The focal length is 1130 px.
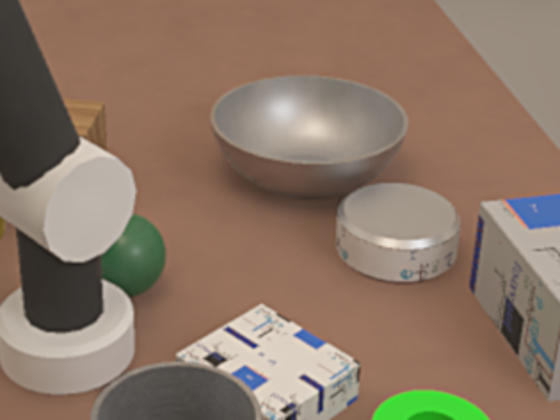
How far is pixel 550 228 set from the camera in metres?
0.717

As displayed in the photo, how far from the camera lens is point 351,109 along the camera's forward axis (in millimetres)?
933

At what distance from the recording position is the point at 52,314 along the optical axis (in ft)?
2.149

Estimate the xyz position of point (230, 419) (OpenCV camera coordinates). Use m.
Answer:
(-0.025, 0.102, 0.558)

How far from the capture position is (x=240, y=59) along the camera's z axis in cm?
109.7

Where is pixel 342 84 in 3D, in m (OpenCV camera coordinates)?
(0.051, -0.103, 0.933)

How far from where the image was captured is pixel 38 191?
0.599 m

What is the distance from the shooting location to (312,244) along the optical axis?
0.818 metres

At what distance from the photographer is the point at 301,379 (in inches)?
25.38

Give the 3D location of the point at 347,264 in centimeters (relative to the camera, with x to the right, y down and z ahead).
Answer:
(4.6, 3.7, 78.9)

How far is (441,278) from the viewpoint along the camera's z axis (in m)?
0.787

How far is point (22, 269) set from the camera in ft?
2.140
